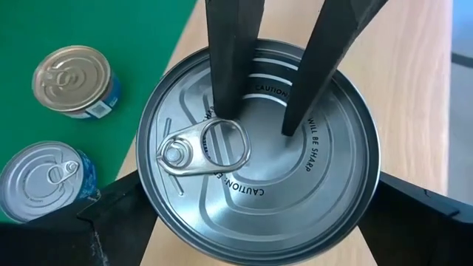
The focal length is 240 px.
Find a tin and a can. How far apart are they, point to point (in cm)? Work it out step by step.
Tin: at (48, 176), depth ≈ 25.1 cm
Can: at (76, 83), depth ≈ 27.3 cm
Gap in the image plane ≈ 10.4 cm
Depth gap = 27.3 − 25.1 = 2.2 cm
Total distance = √(gap in the image plane² + depth gap²) = √(10.4² + 2.2²) = 10.6 cm
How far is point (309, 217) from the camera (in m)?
0.082
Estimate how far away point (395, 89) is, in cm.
16.4
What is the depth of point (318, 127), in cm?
9.0
